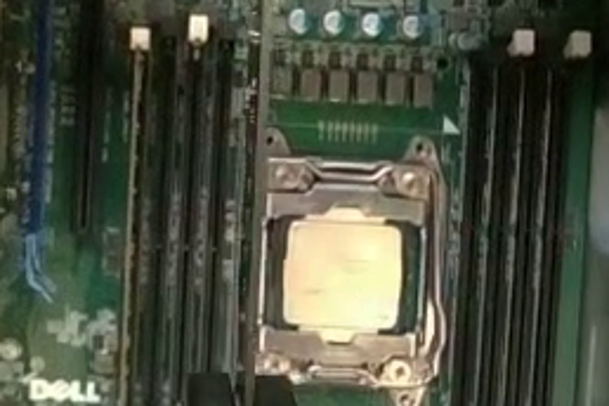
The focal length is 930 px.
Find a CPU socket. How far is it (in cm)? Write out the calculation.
Location: (350, 284)
Edges: (349, 383), (357, 162)
Apparent size = √((357 - 349)² + (383 - 162)²) = 221 px
Physical size ≈ 8.2 cm
Depth = focal length · physical size / apparent size = 930 · 8.2 / 221 = 34.5 cm
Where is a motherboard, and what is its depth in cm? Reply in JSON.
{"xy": [83, 142], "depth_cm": 34.4}
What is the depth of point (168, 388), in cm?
34.3
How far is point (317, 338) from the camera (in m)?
0.342
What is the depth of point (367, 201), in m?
0.341
